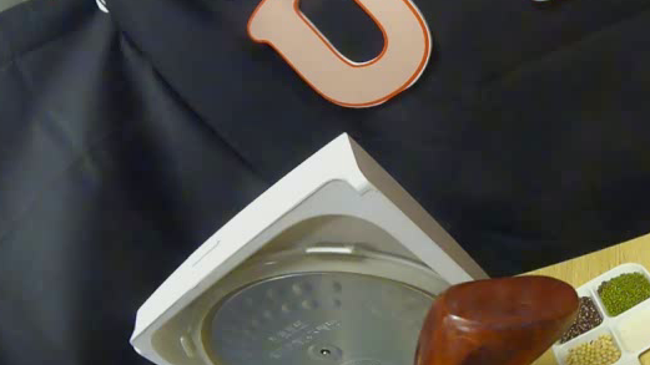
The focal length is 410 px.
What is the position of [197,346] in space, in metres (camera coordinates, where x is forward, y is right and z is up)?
(0.210, -0.081, -0.105)

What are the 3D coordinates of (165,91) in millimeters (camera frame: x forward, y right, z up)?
(925, -411, 248)

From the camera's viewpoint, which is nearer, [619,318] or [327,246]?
[327,246]

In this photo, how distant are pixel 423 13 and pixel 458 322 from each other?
52.4 centimetres

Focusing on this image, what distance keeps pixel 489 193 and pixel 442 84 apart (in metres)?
0.224

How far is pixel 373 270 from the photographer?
172mm

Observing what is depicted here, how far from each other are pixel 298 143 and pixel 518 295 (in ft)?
2.388

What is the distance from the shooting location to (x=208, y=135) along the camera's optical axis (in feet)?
3.101

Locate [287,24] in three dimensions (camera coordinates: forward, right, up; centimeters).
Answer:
(63.0, -7.8, 29.6)

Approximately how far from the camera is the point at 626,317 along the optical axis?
1.154 ft

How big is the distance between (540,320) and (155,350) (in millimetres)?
211

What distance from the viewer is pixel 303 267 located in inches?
6.99

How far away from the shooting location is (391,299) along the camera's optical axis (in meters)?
0.180

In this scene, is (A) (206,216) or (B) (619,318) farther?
(A) (206,216)

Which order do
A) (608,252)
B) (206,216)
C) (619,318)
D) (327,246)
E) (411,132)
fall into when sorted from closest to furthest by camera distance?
(327,246) → (619,318) → (608,252) → (411,132) → (206,216)

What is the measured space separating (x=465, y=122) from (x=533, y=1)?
228 millimetres

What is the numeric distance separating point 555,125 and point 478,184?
180 mm

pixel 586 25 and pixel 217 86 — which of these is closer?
pixel 586 25

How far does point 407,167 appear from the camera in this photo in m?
0.677

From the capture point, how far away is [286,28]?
2.084ft

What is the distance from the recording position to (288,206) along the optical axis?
0.149 metres

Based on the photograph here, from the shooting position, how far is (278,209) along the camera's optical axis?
0.155 m

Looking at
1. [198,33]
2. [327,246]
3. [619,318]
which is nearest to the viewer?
[327,246]
